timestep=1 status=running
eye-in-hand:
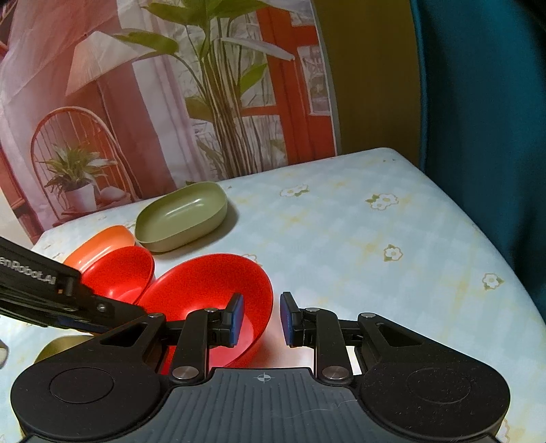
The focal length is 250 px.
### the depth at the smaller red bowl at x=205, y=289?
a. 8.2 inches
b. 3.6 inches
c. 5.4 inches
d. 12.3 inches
a

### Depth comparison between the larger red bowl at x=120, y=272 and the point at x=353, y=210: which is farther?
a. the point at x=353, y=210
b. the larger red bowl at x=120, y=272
a

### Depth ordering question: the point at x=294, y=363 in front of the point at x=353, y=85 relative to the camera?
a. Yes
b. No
a

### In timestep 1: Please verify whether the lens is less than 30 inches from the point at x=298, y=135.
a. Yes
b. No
a

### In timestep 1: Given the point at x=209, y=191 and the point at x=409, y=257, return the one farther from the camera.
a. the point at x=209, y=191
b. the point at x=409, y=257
a

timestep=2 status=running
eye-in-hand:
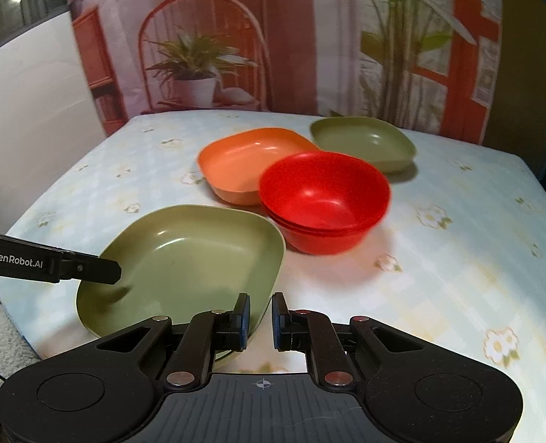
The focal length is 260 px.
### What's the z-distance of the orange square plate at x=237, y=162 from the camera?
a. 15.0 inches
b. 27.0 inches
a

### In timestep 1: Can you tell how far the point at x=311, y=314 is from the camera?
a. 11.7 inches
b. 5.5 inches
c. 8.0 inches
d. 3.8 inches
d

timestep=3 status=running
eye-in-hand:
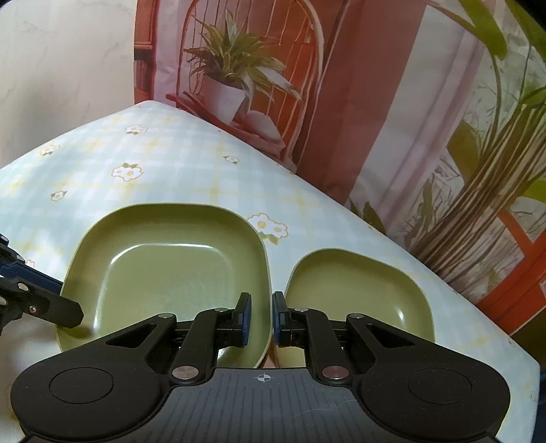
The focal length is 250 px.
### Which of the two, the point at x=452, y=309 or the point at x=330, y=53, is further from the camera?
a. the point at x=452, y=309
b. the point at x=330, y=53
b

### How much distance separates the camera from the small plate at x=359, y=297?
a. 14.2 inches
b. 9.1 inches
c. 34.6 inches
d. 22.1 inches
b

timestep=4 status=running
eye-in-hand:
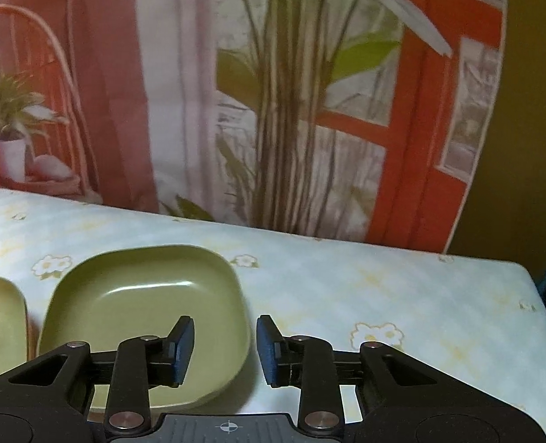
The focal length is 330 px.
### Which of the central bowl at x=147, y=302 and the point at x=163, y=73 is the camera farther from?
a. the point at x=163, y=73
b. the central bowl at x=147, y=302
a

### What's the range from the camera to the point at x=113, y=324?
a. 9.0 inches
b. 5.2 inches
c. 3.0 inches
a

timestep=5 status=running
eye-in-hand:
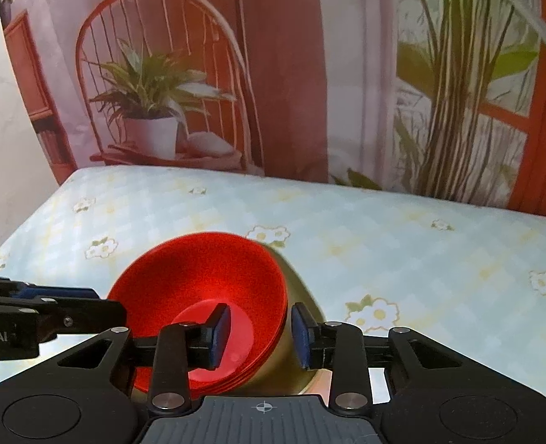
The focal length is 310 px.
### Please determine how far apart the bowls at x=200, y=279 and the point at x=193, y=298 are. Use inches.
0.5 inches.

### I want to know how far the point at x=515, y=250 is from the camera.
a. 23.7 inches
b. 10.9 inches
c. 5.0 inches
b

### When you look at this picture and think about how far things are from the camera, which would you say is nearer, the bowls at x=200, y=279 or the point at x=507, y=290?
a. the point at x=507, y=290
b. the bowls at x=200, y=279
b

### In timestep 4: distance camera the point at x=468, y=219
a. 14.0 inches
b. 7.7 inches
a

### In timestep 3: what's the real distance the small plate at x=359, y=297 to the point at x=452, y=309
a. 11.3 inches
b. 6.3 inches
b

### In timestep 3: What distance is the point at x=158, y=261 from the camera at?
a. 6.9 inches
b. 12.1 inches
a

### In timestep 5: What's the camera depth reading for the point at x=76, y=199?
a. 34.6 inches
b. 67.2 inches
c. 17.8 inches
c

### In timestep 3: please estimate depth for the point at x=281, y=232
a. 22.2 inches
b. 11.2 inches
b

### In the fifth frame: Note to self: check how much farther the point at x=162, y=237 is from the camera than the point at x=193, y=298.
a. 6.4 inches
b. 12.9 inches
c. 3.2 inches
a

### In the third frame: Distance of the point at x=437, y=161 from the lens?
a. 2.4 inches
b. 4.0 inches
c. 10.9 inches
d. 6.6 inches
c

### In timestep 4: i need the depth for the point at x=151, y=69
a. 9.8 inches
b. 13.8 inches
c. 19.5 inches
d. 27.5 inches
b

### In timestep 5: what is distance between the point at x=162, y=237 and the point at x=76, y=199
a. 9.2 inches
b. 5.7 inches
a

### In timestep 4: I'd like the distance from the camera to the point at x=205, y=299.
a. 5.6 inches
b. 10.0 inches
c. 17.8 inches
b

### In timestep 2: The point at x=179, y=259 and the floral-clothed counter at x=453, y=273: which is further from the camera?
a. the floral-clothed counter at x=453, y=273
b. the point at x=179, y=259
a

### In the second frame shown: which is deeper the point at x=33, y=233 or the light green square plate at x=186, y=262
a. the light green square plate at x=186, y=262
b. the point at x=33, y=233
b

